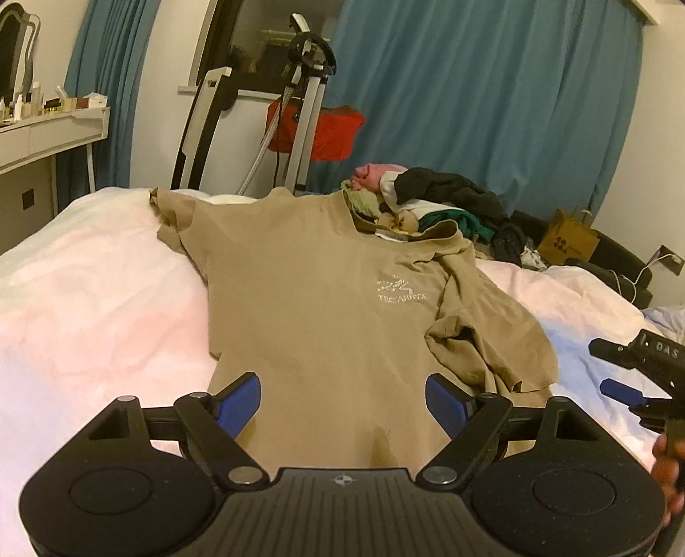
Of the white bed at (x=74, y=309) and the paper bag at (x=568, y=237), which sits deeper in the scene?
Answer: the paper bag
What's the range from the camera to the red bag at (x=319, y=131)?
Answer: 1101 millimeters
From the camera's point of view, which is nearer: the garment steamer at (x=309, y=78) or the tan T-shirt at (x=314, y=300)?
Answer: the tan T-shirt
What's the depth to the spot at (x=405, y=106)?
Answer: 1391 millimeters
What's the straight distance from the tan T-shirt at (x=314, y=300) over to the white bed at (x=74, y=309)?
Answer: 245 millimeters
Say how far the garment steamer at (x=309, y=78) is from the red bag at (x=319, y=131).
Answer: 257 millimeters
Would you say the spot at (x=408, y=258) or the spot at (x=113, y=157) is farther from the camera?
Answer: the spot at (x=113, y=157)
